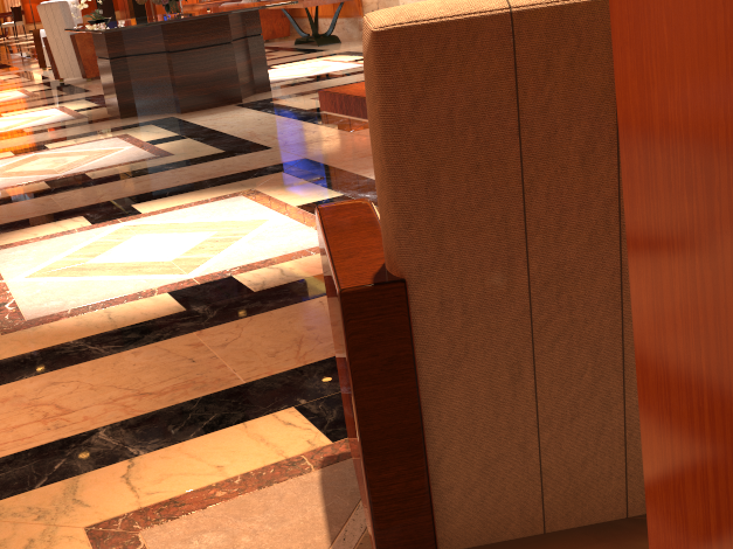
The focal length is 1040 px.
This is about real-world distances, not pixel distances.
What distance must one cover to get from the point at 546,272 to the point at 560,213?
0.10m

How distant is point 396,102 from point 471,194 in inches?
7.1

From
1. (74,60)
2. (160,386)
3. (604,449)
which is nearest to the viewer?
(604,449)

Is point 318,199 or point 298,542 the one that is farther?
point 318,199

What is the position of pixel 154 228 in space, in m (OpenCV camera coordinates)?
(-0.93, -0.20, 4.55)

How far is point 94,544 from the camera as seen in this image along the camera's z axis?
2058 millimetres

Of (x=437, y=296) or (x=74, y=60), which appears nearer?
(x=437, y=296)

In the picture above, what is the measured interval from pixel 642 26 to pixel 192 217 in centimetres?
389

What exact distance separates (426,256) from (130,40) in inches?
286

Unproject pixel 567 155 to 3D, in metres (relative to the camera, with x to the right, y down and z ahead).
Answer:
(0.29, -0.17, 1.50)

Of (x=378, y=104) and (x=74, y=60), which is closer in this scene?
(x=378, y=104)

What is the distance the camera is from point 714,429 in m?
0.95

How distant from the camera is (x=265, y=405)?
258 cm

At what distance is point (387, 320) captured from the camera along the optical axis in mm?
1561

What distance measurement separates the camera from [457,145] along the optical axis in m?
1.47

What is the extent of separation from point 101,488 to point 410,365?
992 mm

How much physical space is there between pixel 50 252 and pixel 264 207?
3.08 feet

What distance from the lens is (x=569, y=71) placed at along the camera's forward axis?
144 centimetres

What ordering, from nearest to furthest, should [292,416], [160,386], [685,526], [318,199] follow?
[685,526] < [292,416] < [160,386] < [318,199]

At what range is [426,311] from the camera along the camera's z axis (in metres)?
1.57

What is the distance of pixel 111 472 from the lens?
2347 millimetres

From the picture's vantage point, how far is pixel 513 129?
1.47 meters

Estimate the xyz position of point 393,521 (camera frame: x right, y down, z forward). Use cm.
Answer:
(4, 40, 170)
